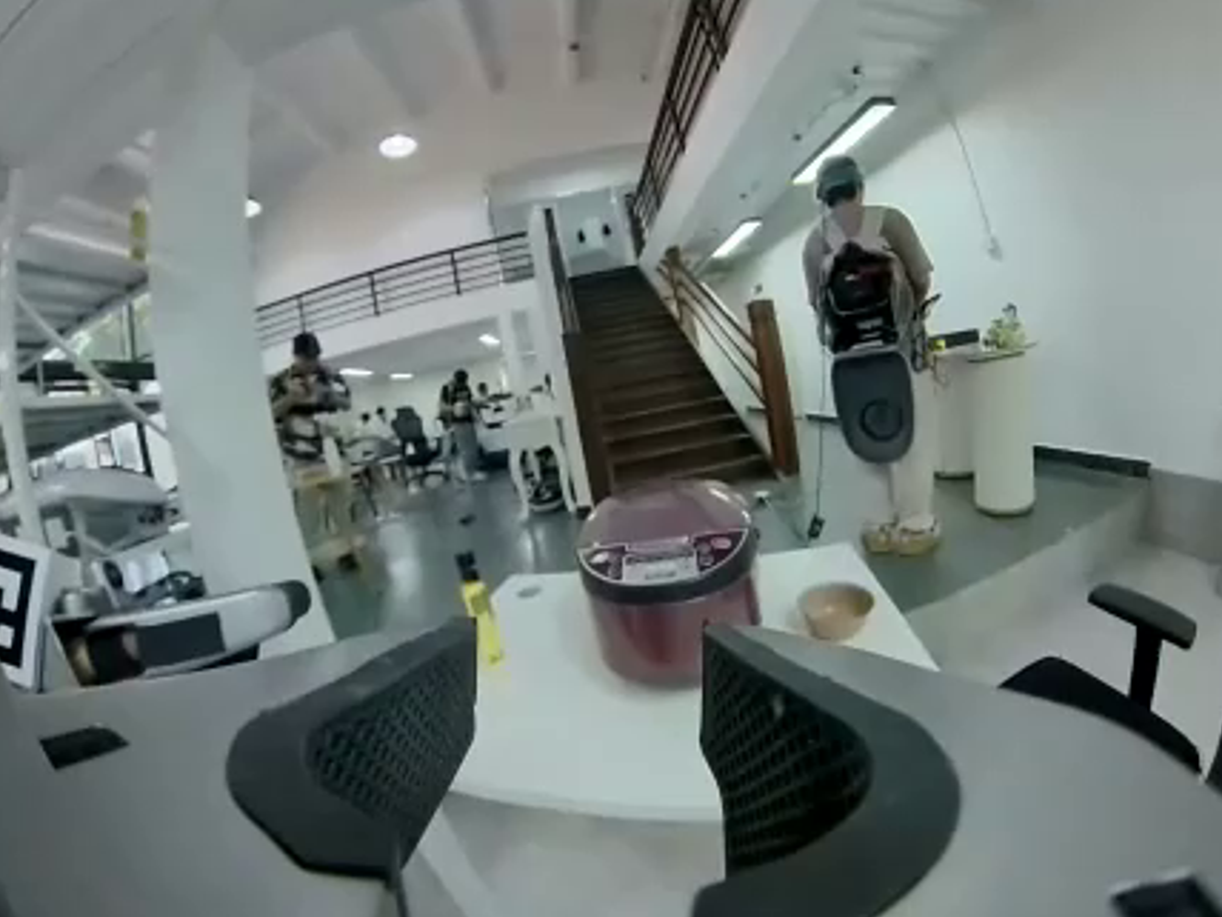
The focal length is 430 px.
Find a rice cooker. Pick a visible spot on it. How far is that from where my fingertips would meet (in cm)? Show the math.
Where the fingertips would meet: pixel (552, 619), depth ≈ 10.7 cm
Rice cooker: pixel (666, 555), depth ≈ 49.7 cm
Forward = object depth - fingertip depth = 49.7 - 10.7 = 39.0 cm
Right of the fingertips ≈ 11.1 cm
Down from the fingertips ≈ 11.3 cm
Distance = √(forward² + right² + down²) = √(39.0² + 11.1² + 11.3²) = 42.1 cm
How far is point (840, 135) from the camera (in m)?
2.23
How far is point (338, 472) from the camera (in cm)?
227.5
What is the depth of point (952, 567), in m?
1.30
